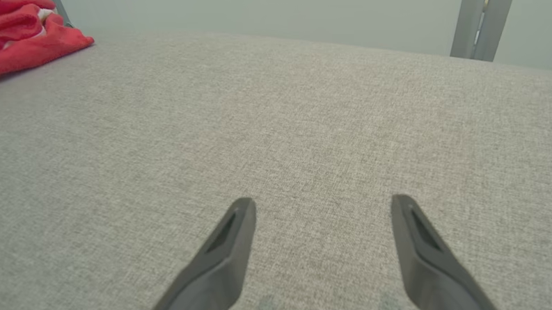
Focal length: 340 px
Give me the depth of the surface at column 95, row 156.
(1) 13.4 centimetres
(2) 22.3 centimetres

2

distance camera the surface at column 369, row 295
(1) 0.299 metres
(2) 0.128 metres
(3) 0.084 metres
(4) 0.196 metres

2

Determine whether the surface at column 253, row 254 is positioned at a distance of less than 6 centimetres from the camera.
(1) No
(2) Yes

1

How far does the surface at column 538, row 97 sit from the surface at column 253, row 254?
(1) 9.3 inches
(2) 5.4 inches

1

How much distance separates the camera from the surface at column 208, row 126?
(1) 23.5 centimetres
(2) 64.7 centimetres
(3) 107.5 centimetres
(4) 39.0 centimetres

1

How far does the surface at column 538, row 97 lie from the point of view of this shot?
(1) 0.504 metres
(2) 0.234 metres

2

